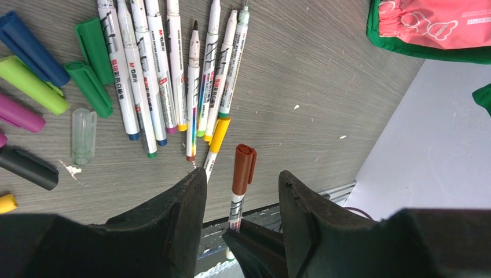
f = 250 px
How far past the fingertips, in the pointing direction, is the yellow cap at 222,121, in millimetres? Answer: 104 millimetres more.
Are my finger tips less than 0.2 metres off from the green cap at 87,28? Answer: yes
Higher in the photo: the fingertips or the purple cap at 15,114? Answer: The purple cap at 15,114 is higher in the photo.
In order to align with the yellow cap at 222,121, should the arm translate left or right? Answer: Hmm, left.
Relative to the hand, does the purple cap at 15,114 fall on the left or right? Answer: The purple cap at 15,114? left.
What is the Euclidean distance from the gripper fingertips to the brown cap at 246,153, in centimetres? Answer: The gap is 1.5 centimetres.
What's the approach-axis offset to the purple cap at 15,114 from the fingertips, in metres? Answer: That'd be 0.024 metres.
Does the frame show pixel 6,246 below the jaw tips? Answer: Yes.
